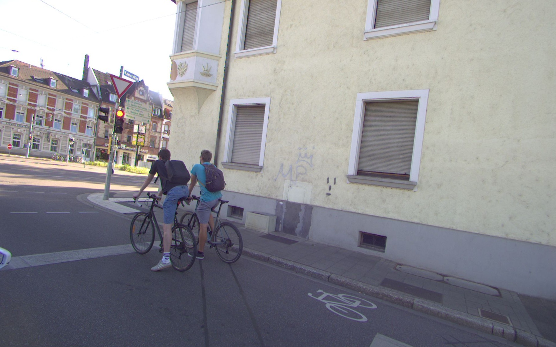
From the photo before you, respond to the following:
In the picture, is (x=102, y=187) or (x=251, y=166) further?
(x=102, y=187)

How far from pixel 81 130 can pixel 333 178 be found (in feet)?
196

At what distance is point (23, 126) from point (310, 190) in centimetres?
5673

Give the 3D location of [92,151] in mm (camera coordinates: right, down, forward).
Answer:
(-35532, -5502, 54264)

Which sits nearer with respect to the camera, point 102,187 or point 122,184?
point 102,187

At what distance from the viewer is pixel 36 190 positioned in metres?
10.4

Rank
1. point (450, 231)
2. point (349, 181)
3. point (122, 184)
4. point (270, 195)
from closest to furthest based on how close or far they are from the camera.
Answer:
point (450, 231) → point (349, 181) → point (270, 195) → point (122, 184)

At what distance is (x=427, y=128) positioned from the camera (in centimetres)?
603

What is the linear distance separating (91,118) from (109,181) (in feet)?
146

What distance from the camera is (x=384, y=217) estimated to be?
21.0 feet

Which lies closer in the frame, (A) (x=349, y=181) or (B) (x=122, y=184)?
(A) (x=349, y=181)

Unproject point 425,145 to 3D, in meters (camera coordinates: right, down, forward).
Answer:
(3.09, -0.73, 6.03)

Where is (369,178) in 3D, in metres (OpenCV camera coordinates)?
(2.03, -0.05, 6.45)

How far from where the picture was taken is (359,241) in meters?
6.62

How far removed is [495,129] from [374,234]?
3.04m

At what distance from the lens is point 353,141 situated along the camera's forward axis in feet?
22.3

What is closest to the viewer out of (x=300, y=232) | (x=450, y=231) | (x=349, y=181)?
(x=450, y=231)

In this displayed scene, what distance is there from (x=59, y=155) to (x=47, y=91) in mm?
10392

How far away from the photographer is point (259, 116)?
8.51 metres

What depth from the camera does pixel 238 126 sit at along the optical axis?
8.90 meters

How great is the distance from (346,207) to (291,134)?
7.90ft

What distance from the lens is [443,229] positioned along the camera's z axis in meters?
5.72

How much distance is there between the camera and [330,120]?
23.4ft
